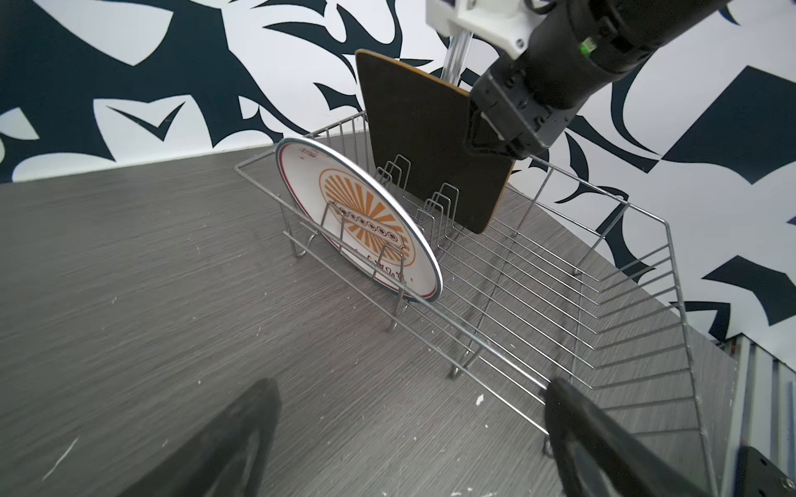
To reach the round white plate at 321,178, how far do I go left or right, up or down, forward or back, in cm?
left 8.2, then up 1.4, then forward 20.9
What left-right shift would put the TCP in line with the rack at 537,313, in cm?
right 18.3
how far ahead of the gripper tips is the rack at 537,313 along its axis
Report lengths in cm.
23.7
